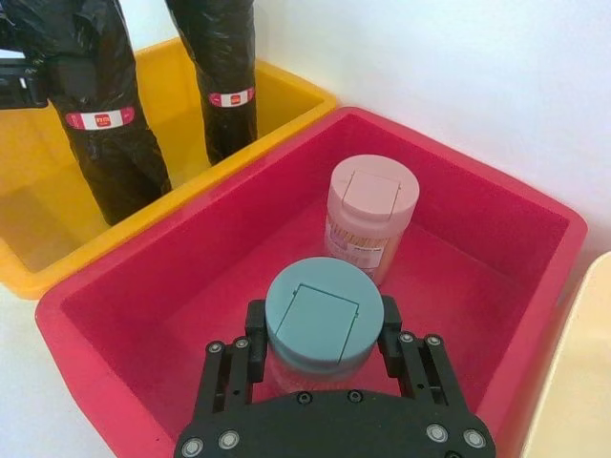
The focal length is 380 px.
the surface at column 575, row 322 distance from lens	23.4 centimeters
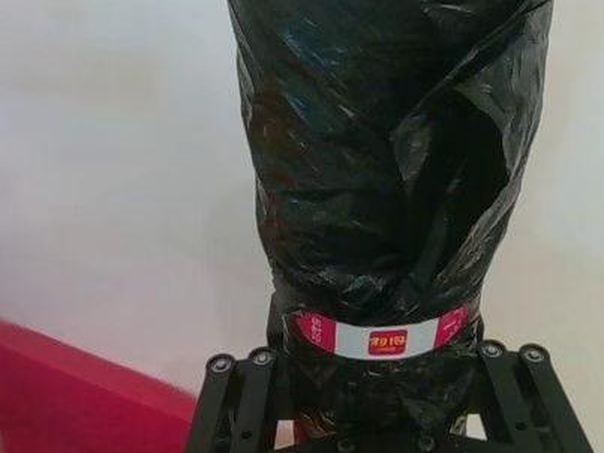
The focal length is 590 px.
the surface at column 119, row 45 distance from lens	23.2 centimeters
